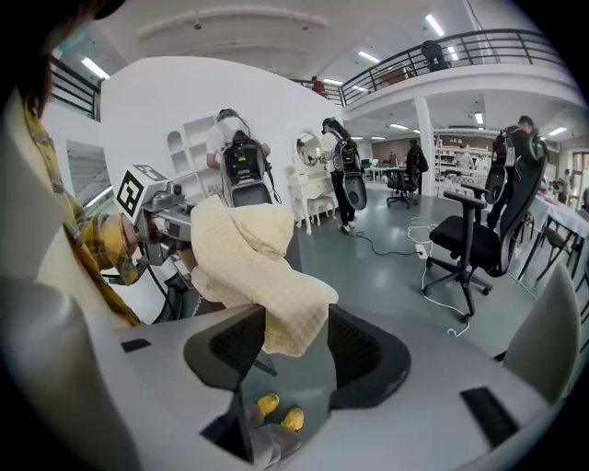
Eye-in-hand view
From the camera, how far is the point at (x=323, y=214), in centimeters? 257.3 cm
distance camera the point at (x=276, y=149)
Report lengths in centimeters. 180.7 cm
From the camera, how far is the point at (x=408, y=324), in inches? 25.8 in
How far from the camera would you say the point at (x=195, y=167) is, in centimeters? 137.1 cm
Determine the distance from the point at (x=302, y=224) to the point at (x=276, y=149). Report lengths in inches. 50.2 in
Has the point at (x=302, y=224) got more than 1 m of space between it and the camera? yes
